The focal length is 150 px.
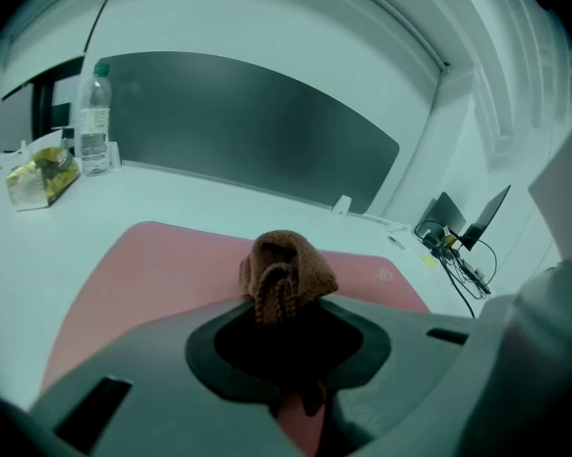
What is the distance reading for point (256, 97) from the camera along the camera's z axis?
8.43 inches

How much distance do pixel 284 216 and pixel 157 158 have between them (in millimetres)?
302

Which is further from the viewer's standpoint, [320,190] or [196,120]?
[320,190]

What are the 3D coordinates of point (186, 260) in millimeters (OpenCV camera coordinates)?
(-102, 34, 134)

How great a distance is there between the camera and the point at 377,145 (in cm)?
30.9

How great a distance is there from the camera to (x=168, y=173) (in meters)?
0.262

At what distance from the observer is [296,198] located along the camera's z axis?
1.193 ft

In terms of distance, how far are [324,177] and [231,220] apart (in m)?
0.244

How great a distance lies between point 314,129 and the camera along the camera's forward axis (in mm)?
268

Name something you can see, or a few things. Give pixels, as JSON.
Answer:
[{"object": "brown cloth", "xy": [287, 265]}]

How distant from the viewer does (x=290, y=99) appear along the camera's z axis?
226mm

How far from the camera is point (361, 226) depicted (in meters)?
0.395

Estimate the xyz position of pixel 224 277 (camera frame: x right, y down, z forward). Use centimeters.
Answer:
(-6.0, 4.9, 13.7)

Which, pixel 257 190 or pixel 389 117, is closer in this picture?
pixel 257 190

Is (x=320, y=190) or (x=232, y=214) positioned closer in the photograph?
(x=232, y=214)

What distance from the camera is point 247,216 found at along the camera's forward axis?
240mm

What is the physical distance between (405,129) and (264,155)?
2.553ft

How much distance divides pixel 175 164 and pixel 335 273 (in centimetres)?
36.9
